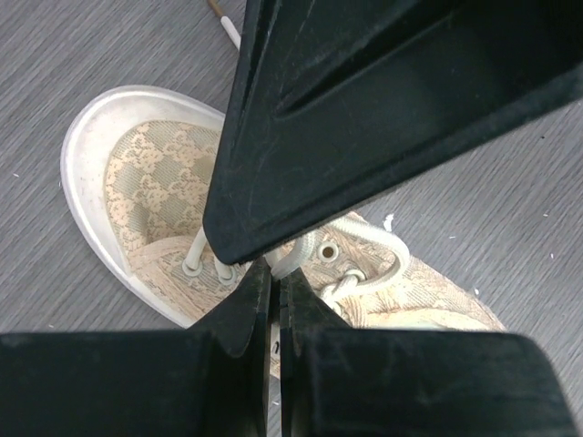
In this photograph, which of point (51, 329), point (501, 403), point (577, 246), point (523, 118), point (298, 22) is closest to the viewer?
point (501, 403)

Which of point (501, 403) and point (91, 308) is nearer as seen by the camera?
point (501, 403)

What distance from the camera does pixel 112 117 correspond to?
168 millimetres

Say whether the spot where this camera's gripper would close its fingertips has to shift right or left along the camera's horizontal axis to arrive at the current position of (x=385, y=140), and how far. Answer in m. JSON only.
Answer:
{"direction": "right", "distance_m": 0.023}

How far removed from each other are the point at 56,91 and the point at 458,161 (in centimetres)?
23.4

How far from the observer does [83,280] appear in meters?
0.211

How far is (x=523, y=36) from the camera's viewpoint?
0.050 m

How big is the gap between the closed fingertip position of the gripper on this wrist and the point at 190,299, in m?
0.043

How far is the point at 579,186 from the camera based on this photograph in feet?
0.766

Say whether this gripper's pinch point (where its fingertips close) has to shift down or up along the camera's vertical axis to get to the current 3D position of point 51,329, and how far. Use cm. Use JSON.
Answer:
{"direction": "down", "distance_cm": 4.1}

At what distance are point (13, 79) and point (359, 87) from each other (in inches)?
9.23

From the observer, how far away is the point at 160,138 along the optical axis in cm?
17.4

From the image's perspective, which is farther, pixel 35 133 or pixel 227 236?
pixel 35 133

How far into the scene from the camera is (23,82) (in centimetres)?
21.9

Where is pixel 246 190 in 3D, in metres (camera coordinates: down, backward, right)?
(-0.006, -0.084, -0.010)

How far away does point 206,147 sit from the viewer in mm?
176

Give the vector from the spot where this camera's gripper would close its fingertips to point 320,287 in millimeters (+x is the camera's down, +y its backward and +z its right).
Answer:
(7, -1, 18)

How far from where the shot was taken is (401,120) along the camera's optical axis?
6.4cm

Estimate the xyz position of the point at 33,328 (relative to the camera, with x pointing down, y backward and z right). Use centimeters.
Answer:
(5.9, -20.7, -14.0)

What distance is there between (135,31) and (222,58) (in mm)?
53

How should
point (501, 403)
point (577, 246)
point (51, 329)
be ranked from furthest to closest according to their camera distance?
1. point (577, 246)
2. point (51, 329)
3. point (501, 403)

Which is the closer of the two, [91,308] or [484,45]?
[484,45]

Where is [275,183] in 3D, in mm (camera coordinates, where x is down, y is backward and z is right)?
(-7, -81, -3)

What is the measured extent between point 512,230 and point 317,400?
23.3cm

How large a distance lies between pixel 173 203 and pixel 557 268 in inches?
8.50

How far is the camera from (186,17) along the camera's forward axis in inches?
8.97

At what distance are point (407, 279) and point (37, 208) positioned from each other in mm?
197
